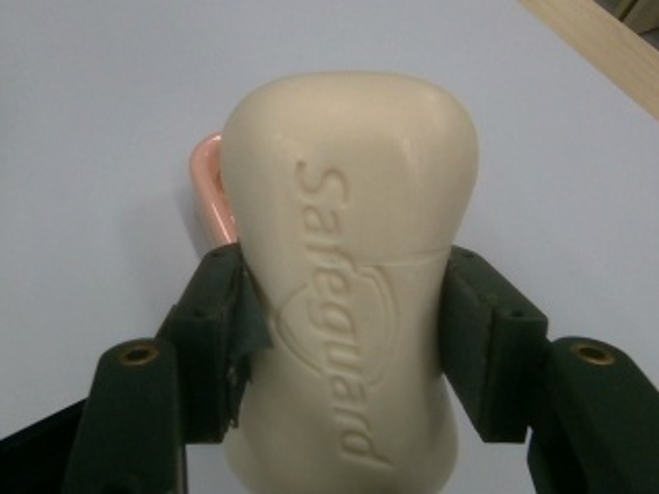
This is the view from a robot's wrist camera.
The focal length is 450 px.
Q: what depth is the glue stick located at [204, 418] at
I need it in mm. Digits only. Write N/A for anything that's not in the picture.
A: N/A
Q: Find the pink soap tray. Give the pixel, then the depth in mm. Write N/A for anything that's not in the picture.
A: [209, 190], 192 mm
Q: So how far away from us is pixel [629, 231] in this picture? I need it in mm. Digits only.
A: 244
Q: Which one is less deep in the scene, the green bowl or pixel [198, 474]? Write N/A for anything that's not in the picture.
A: N/A
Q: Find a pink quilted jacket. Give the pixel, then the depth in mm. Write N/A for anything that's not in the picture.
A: N/A
